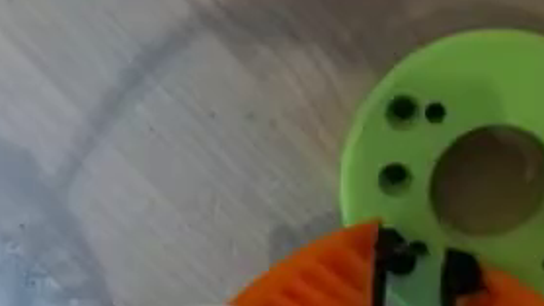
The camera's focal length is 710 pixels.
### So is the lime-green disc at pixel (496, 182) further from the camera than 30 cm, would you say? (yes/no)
no

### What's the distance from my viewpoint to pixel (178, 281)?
approx. 23.3 cm

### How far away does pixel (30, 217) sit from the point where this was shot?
approx. 23.7 cm

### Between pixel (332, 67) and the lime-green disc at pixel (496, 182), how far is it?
approx. 6.0 cm

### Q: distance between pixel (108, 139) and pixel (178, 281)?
approx. 4.9 cm

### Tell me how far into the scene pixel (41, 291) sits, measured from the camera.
approx. 24.0 cm

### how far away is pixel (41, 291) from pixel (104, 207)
approx. 3.6 cm

